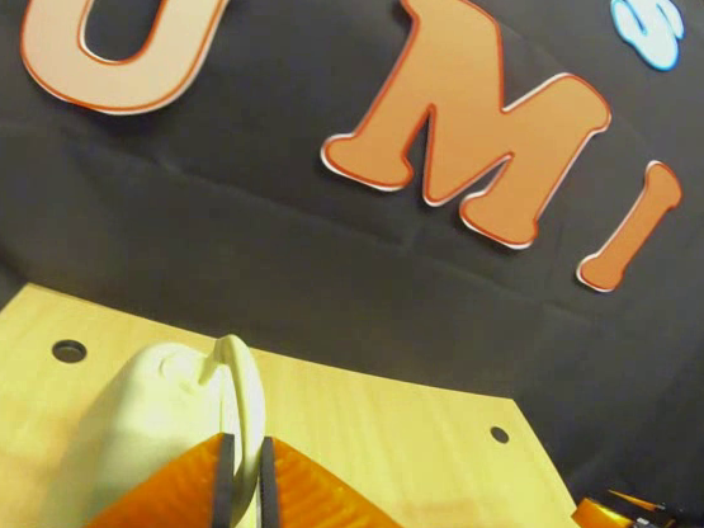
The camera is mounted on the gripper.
Which is farther away in this picture, point (207, 145) or point (199, 453)?
A) point (207, 145)
B) point (199, 453)
Answer: A)
Need to know if point (459, 253) is further from the camera than point (38, 165).
A) No
B) Yes
Answer: B)
Next, the distance between point (459, 253) and point (207, 145).
A) 15.9 in
B) 4.0 in
C) 8.0 in
D) 31.7 in
Answer: A)
How far is point (159, 59) away from point (301, 526)?
A) 11.3 in
B) 31.8 in
C) 53.5 in
D) 19.0 in
Answer: D)
Given 40 in, is point (41, 366) nearer the camera than that?
A) Yes
B) No
Answer: A)
Tell me the distance from the camera to point (301, 526).
A) 3.3 in
B) 2.0 in
Answer: A)
